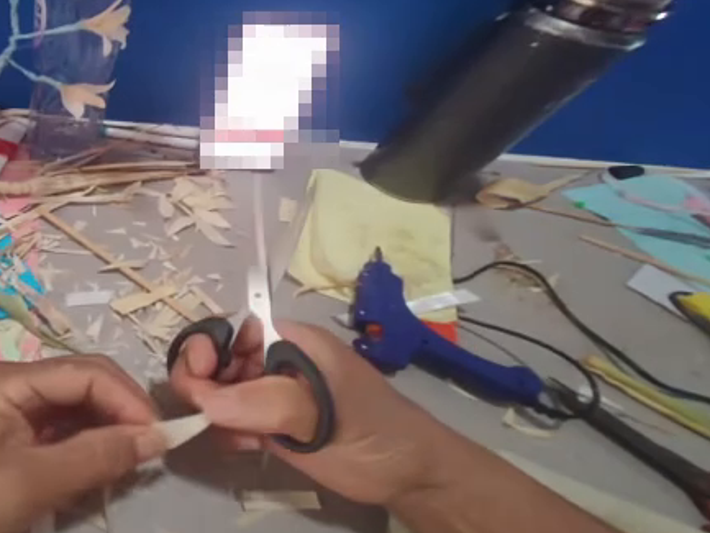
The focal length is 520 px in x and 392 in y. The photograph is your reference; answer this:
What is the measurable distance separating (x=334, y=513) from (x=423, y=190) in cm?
34.6

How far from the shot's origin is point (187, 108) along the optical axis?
411 millimetres

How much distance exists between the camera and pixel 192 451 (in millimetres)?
299

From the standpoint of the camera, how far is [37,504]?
0.552 ft

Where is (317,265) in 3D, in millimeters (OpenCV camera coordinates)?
(-27, 0, 429)

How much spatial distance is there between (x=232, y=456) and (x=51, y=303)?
0.149 meters

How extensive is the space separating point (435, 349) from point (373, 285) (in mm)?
63

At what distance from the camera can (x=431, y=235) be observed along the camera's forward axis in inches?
20.08

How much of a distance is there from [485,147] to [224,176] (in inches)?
8.15

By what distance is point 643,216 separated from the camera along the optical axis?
0.667 meters

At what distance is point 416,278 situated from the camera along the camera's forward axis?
1.519 ft

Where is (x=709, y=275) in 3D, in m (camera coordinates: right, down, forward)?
(0.279, -0.001, 0.638)

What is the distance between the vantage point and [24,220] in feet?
1.041

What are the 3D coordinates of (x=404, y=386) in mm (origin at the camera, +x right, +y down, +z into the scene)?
(25, 99, 402)

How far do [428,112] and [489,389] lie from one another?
0.873 ft

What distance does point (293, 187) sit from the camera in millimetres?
477

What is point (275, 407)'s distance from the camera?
0.218 metres
